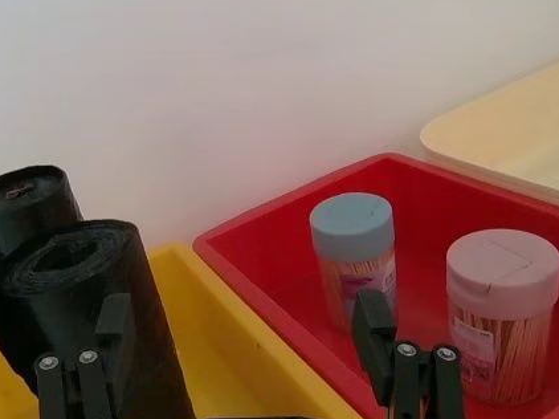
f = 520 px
Q: What's the difference between how far the spot at pixel <550, 98> is and how far the spot at pixel <49, 41> is from the camera?
[a] 23.0 centimetres
[b] 13.6 centimetres
[c] 38.7 centimetres
[d] 65.2 centimetres
A: [a]
Q: the depth at the spot at pixel <203, 40>?
[a] 20.2 centimetres
[b] 38.3 centimetres
[c] 72.6 centimetres
A: [b]
Q: What distance is there between the spot at pixel <49, 41> and the spot at pixel <498, 88>?
[a] 85.3 centimetres
[b] 43.9 centimetres
A: [b]
Q: Estimate the extra distance from the camera to the spot at pixel <498, 88> compared with the spot at pixel <101, 162>.
[a] 19.5 centimetres
[b] 11.2 centimetres
A: [a]
Q: What's the distance to the spot at pixel <549, 381> from the camera position?
[a] 78.7 centimetres
[b] 48.7 centimetres
[c] 127.0 centimetres
[d] 30.2 centimetres
A: [d]
